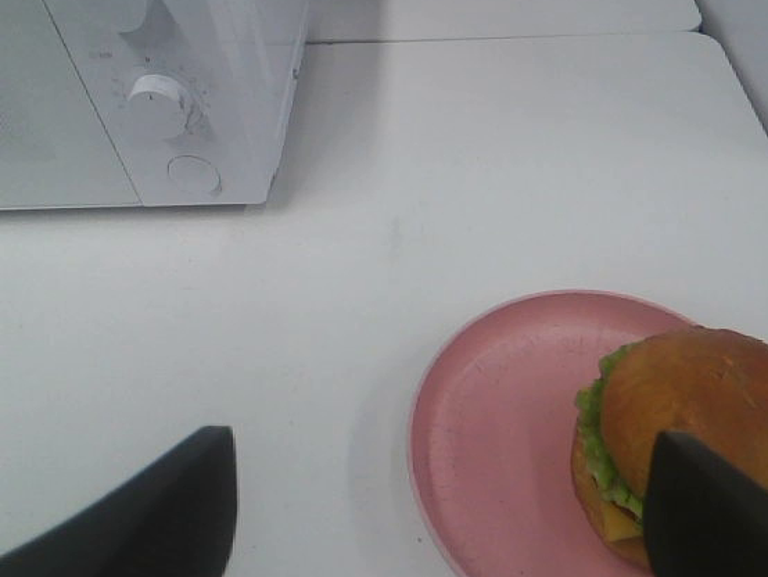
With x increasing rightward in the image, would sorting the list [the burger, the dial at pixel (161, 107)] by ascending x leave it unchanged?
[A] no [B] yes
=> A
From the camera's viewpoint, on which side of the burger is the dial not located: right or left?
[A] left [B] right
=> B
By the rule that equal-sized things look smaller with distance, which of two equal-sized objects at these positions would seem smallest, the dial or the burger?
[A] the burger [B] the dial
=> B
